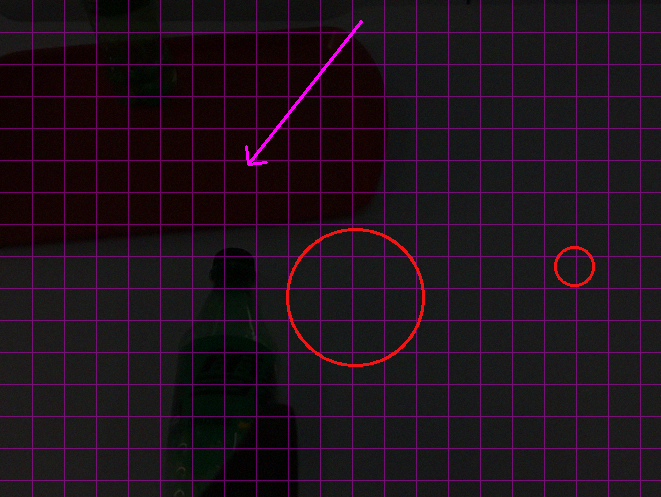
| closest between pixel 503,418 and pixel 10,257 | pixel 503,418 |
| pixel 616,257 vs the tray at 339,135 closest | pixel 616,257 |
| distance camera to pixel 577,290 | 47.5 cm |
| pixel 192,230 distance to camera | 52.9 cm |
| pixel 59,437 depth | 41.9 cm |
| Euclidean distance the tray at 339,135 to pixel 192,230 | 15.7 cm |
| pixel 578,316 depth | 46.1 cm |
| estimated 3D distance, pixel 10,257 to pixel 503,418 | 37.8 cm |
